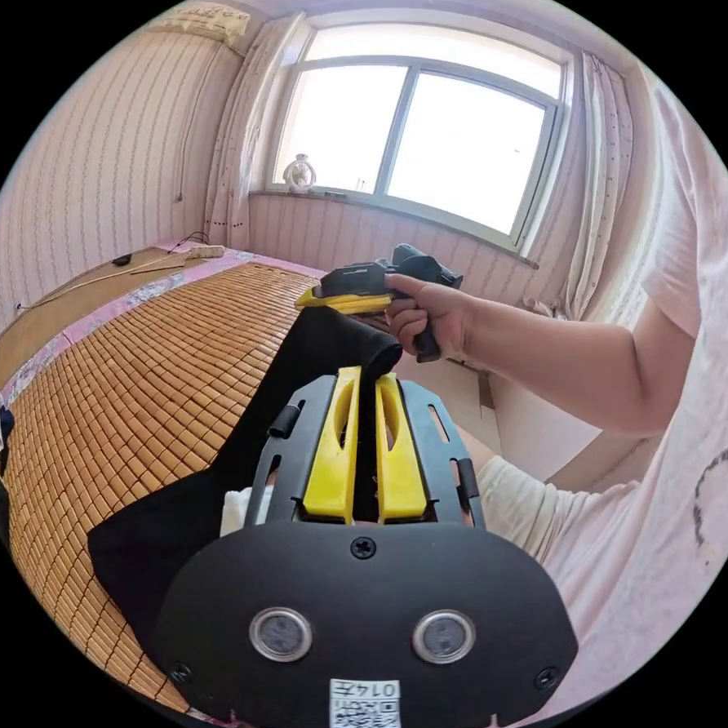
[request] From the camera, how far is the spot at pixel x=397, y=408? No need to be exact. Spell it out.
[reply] Nine centimetres.
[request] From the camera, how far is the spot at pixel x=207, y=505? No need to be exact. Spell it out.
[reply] Twenty-two centimetres.
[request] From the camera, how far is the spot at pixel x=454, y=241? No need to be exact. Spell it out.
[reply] One hundred twenty-two centimetres.
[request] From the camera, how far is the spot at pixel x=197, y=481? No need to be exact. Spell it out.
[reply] Twenty-four centimetres.
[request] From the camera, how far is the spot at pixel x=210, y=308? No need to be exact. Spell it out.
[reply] Sixty centimetres.
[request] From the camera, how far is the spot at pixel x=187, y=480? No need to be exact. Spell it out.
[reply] Twenty-four centimetres.
